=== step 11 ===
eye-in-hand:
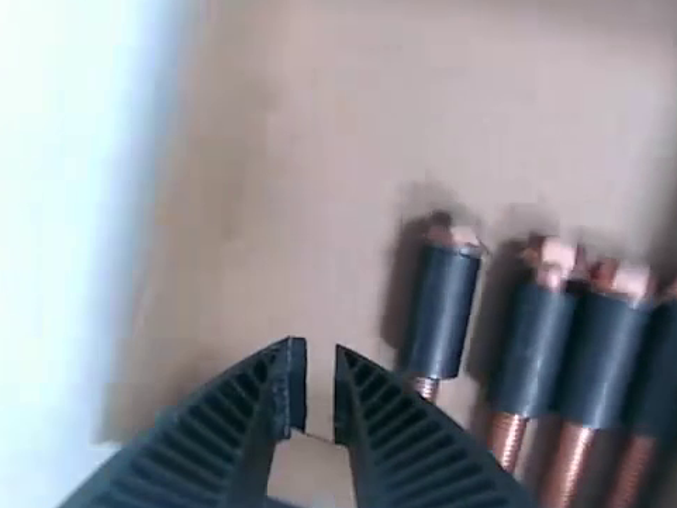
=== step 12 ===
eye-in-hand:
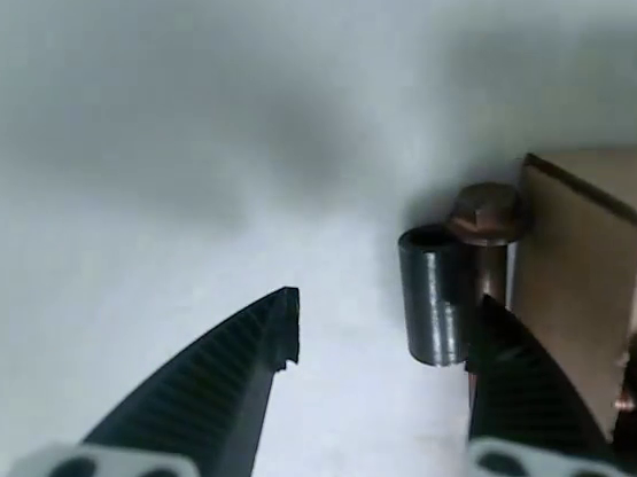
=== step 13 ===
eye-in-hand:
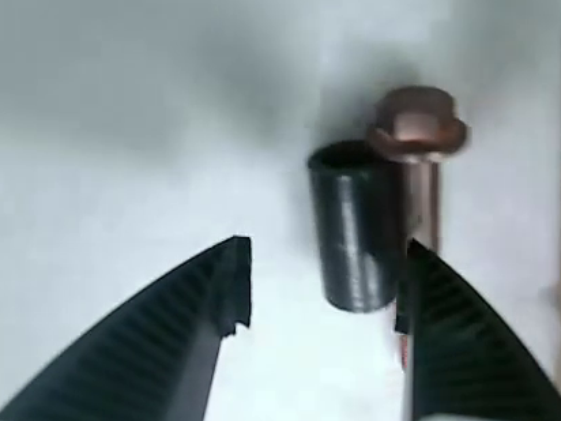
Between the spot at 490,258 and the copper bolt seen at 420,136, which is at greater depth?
the spot at 490,258
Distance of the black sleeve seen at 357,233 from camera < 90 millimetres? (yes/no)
no
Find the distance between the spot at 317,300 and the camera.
159 millimetres
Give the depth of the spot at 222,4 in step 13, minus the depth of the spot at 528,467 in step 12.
47 millimetres
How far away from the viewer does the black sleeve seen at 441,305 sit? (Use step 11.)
170 millimetres
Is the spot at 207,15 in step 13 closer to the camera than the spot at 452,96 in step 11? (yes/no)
yes
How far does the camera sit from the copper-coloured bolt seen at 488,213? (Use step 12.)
129 millimetres
